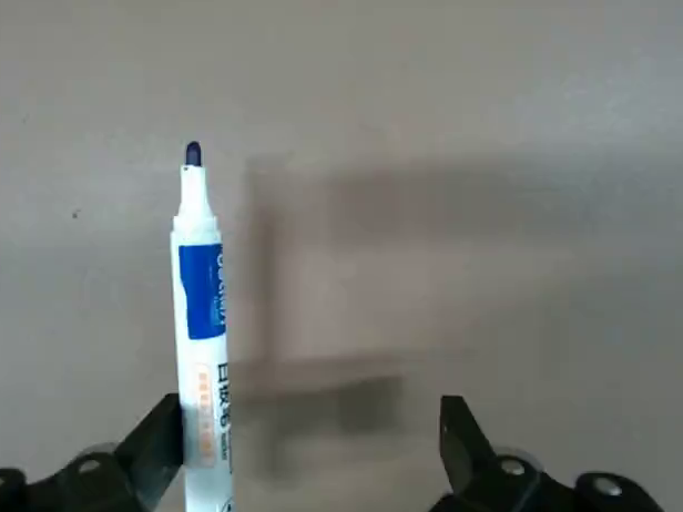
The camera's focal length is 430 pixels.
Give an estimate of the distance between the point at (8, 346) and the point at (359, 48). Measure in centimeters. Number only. 18.3
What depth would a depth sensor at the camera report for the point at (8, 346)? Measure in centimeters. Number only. 17.3
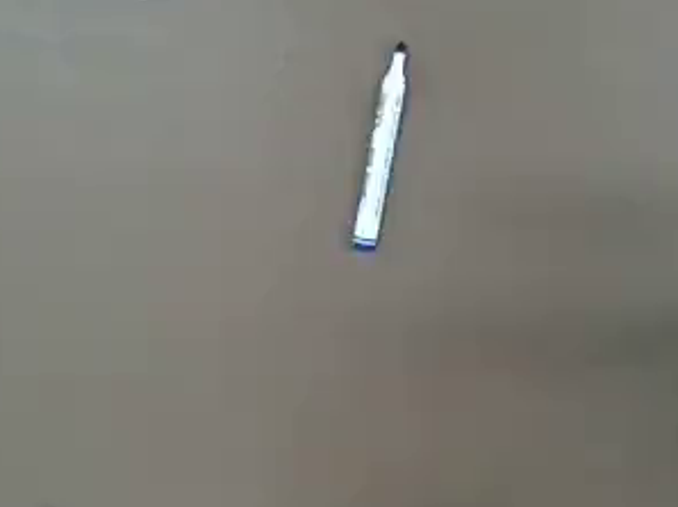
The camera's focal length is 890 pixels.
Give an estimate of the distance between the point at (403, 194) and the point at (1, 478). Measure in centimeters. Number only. 34.3
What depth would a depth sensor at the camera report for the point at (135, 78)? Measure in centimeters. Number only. 57.8
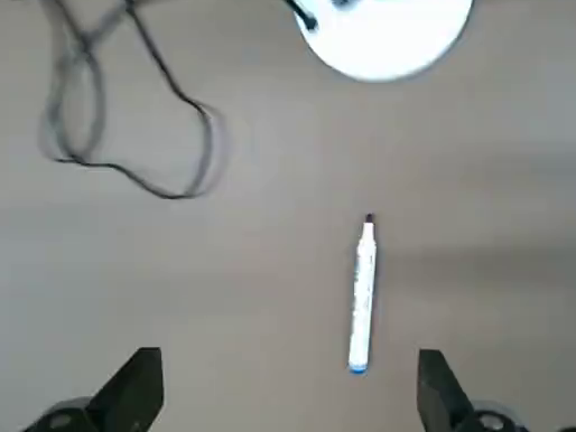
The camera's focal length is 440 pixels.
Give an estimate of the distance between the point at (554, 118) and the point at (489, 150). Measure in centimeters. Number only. 5.3
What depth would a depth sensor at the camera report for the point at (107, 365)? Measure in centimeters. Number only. 44.2
